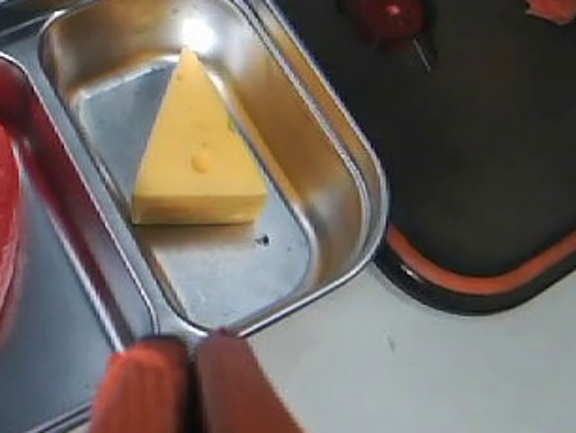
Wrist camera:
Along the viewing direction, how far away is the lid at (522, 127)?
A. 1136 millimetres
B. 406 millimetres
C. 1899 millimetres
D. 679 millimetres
B. 406 millimetres
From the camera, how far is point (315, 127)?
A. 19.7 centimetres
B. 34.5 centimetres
B. 34.5 centimetres
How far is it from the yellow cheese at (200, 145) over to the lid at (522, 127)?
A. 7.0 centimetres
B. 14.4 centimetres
B. 14.4 centimetres
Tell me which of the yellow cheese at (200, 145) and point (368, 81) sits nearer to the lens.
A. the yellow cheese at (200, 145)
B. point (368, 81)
A. the yellow cheese at (200, 145)
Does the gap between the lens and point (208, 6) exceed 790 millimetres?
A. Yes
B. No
B. No
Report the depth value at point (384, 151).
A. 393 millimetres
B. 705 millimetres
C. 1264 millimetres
A. 393 millimetres
